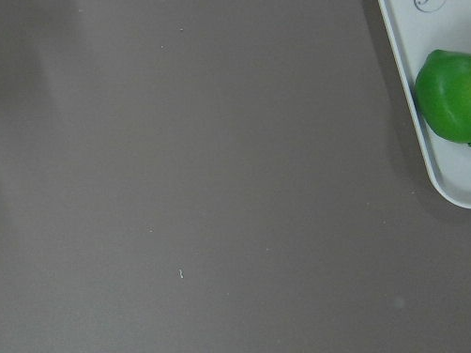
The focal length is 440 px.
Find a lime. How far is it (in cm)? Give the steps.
Location: (456, 90)
Edge pixels: (443, 137), (470, 54)
Apparent span = sqrt((470 - 443)^2 + (137 - 54)^2) = 87 px
Actual span: about 6.2 cm
Distance from the camera = focal length * actual span / apparent span = 440 * 6.2 / 87 = 31.4 cm
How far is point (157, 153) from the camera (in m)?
0.38
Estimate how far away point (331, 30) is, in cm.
35.9
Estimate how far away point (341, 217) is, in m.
0.36
